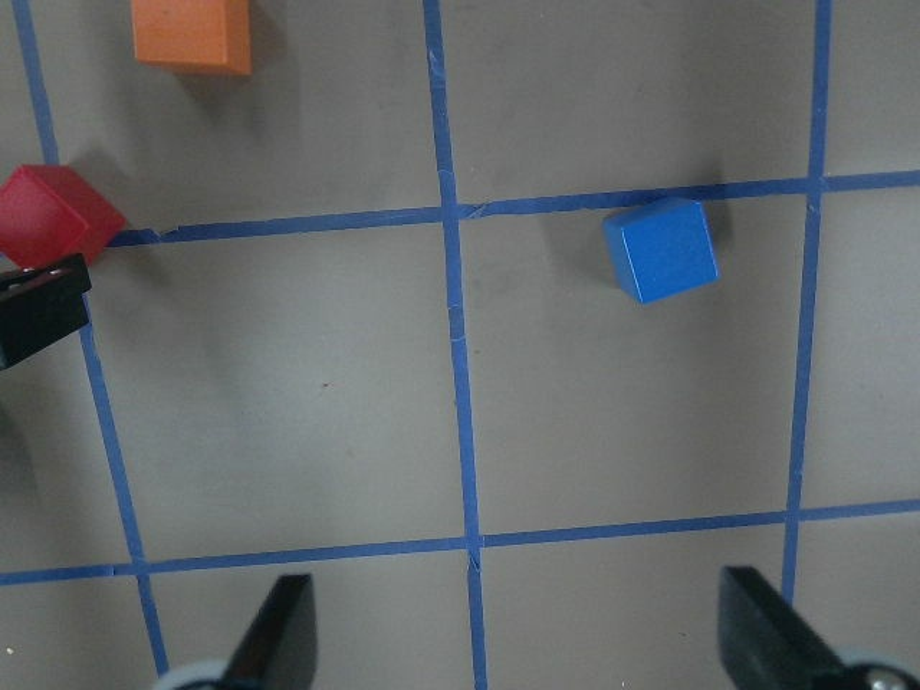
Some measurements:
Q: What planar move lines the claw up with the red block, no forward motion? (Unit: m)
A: 0.244 m to the left and 0.106 m up.
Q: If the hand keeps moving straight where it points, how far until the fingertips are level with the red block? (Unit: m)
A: The red block: 0.230 m.
